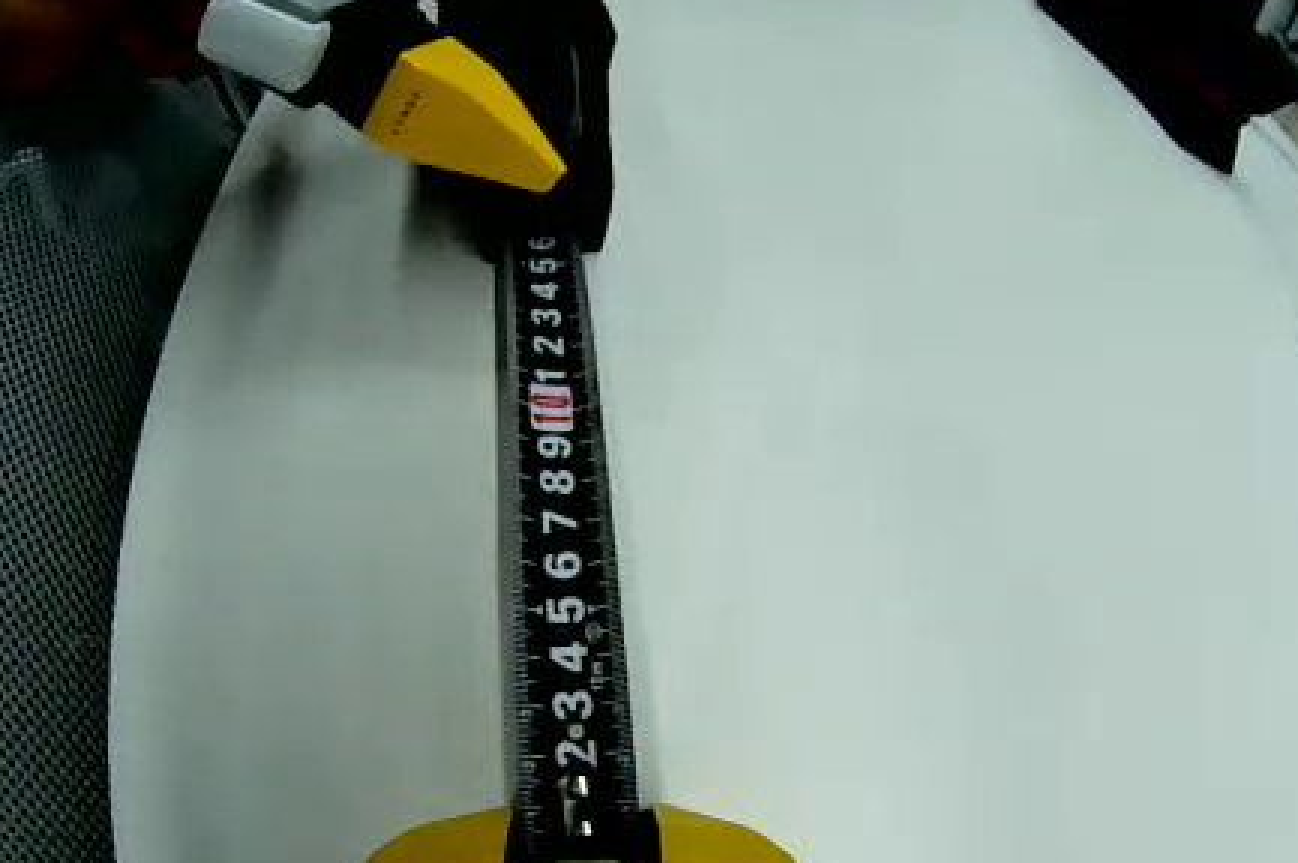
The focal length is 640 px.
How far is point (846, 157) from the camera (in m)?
0.201
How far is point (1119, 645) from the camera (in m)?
0.130
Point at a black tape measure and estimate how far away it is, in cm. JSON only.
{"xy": [571, 750], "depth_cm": 11.0}
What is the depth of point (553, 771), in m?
0.108
